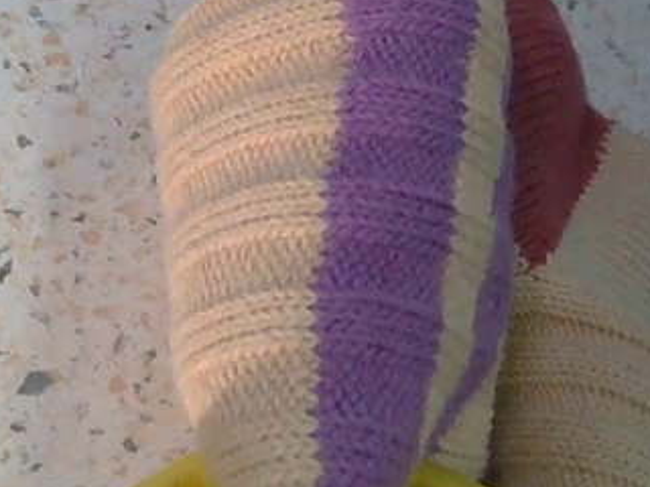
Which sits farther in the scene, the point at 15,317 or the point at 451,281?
the point at 15,317

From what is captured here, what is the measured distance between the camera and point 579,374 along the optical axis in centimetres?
11.4

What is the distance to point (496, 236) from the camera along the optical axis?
0.086m

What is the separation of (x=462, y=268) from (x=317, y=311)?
0.052 feet

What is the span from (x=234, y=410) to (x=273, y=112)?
0.032m

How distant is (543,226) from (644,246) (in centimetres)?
2.0

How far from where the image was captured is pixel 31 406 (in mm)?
119

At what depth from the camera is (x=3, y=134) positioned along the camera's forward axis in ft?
0.435

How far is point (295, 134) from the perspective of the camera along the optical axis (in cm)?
8.3

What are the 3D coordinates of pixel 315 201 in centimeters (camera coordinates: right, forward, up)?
(-0.1, 8.0, 0.4)

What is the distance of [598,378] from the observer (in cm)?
11.3

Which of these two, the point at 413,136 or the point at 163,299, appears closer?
the point at 413,136

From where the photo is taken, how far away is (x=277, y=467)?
7.3cm

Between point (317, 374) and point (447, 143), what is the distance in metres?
0.027

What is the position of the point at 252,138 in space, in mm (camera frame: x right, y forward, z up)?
(-8, 86, 11)

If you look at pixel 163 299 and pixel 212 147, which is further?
pixel 163 299

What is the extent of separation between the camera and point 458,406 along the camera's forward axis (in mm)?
87
